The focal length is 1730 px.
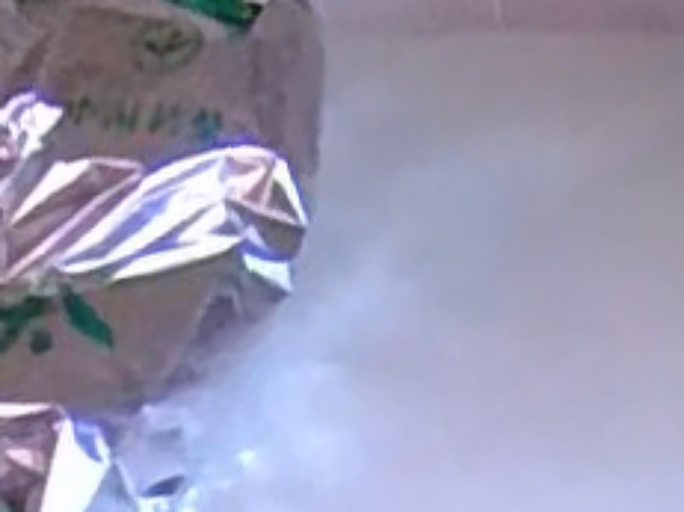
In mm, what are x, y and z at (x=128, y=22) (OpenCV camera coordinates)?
(-62, -68, 502)

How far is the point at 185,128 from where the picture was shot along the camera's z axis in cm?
47.4

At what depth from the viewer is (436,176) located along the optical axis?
0.570m

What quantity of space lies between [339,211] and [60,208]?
0.103 m

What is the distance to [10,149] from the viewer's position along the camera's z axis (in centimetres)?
49.2

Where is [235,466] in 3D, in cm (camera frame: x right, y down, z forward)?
(-2.8, 5.6, 46.4)

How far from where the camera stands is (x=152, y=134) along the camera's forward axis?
18.58 inches

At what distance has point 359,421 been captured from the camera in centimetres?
48.0

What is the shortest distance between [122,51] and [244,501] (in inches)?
5.17

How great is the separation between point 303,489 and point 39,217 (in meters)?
0.104

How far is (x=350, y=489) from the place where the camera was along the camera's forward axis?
1.510 feet

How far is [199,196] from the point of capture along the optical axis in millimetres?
472

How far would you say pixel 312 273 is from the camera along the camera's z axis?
518mm

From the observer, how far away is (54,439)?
1.357 ft

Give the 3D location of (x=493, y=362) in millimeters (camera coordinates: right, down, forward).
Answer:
(43, 30, 491)
